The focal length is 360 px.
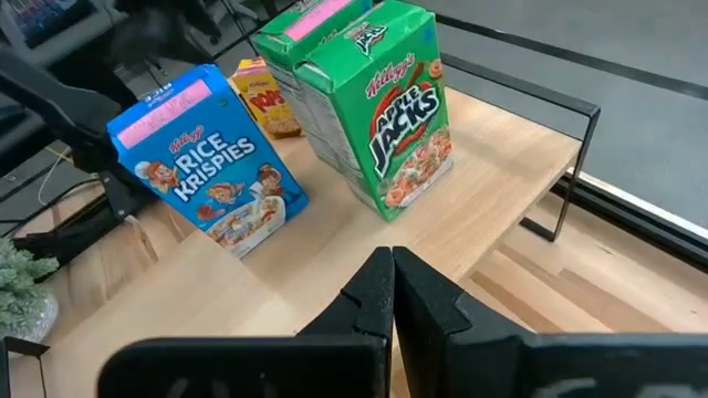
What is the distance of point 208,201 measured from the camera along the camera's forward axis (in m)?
0.24

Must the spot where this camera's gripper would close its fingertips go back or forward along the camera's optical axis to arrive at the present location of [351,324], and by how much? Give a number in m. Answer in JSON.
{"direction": "back", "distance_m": 0.048}

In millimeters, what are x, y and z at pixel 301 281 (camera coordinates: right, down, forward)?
(-42, 58, 257)

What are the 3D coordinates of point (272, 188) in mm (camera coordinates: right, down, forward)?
(-63, -9, 261)

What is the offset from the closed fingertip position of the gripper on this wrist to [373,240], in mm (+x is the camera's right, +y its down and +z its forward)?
(-1, 11, 151)

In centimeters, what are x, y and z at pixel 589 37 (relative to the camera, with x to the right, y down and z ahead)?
(112.9, -80.5, 174.7)

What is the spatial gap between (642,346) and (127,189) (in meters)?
0.69

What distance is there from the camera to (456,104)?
0.32 m

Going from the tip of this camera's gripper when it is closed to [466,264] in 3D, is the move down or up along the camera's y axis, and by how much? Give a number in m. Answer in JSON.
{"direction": "down", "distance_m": 0.023}

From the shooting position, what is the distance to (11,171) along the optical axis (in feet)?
2.50

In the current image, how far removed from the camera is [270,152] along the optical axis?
24.5 cm

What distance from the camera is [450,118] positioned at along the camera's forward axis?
1.020ft

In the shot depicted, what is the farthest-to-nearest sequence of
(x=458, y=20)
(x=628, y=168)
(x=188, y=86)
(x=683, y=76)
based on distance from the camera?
(x=458, y=20) > (x=683, y=76) > (x=628, y=168) > (x=188, y=86)

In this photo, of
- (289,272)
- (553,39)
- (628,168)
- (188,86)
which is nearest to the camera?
(188,86)

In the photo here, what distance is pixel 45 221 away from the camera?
2.082 ft

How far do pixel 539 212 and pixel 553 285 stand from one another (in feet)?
0.27

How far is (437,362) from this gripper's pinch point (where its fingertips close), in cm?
4.8

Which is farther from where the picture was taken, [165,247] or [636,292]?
[165,247]

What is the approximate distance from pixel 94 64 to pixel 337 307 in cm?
98.8

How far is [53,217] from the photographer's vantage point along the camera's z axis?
63.6 cm

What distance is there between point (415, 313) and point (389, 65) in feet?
0.48

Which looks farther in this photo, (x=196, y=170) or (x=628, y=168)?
(x=628, y=168)

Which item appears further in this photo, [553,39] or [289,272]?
[553,39]

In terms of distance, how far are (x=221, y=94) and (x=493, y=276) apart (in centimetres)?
30.8

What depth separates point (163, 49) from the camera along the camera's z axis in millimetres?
332

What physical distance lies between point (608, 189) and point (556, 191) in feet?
0.16

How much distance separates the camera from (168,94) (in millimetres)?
202
